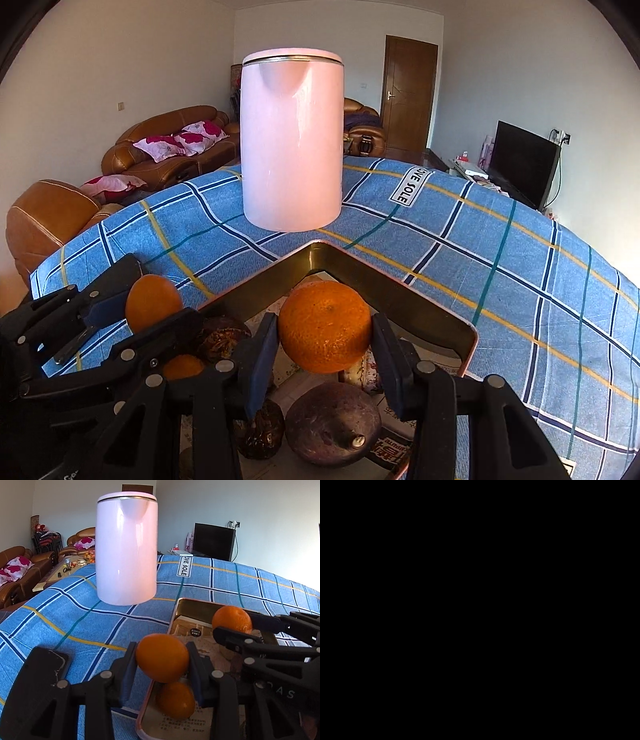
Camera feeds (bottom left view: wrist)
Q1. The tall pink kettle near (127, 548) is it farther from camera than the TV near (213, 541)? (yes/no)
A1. No.

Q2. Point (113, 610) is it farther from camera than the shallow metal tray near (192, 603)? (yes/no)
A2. Yes.

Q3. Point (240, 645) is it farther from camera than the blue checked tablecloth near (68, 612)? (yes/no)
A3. No.

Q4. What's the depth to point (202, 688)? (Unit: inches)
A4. 2.8 in.

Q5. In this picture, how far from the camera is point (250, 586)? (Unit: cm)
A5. 36.8 cm.

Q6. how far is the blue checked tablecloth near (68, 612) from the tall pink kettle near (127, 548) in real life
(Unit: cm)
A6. 15.9 cm.

